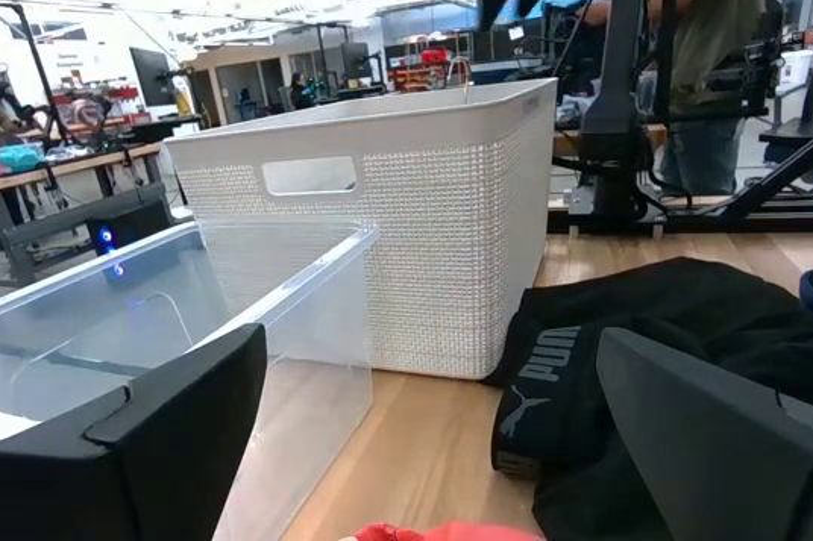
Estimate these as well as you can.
### what in-plane offset gets the end effector aligned with the black cloth near x=577, y=450 in the wrist cam view
Measure in cm.
Needs 9.0 centimeters to the right and 12.5 centimeters down to point at the black cloth near x=577, y=450.

### Tell me the distance from the viewpoint to the black cloth near x=577, y=450. Measure in cm.
I'd estimate 26.3 centimeters.

